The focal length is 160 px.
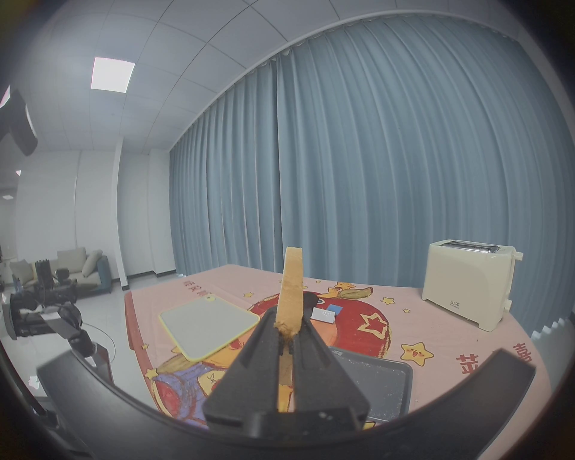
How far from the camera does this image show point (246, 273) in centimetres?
72.0

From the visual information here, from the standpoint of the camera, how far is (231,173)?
5.064 feet

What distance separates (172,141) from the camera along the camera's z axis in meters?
2.584

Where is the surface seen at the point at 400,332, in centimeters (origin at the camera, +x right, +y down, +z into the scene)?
(23.3, 21.3, 23.8)

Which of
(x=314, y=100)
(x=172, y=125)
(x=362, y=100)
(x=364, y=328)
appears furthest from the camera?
(x=172, y=125)

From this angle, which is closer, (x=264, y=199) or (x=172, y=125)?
(x=264, y=199)

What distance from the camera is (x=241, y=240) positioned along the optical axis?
5.113 feet

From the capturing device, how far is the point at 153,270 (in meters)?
2.791

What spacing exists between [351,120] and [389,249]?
0.876m

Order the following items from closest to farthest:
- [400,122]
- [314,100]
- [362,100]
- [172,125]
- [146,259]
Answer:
[400,122] → [362,100] → [314,100] → [172,125] → [146,259]

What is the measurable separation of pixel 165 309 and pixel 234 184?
55.10 inches

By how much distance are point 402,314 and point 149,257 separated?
417.0 centimetres

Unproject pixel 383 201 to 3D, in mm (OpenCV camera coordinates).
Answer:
(576, -171, 838)

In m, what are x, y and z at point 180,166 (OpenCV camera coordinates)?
(-2.067, -1.224, 2.503)

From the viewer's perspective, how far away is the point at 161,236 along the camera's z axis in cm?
286.1

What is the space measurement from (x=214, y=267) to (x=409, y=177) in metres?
2.223

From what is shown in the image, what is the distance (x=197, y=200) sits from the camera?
6.812 feet

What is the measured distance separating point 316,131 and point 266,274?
3.441 feet

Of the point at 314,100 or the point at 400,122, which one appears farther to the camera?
the point at 314,100

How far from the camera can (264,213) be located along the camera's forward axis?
1.329 m

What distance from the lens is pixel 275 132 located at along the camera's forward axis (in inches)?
47.47

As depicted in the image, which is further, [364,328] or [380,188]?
[380,188]

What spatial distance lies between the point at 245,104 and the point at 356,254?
185.6 centimetres
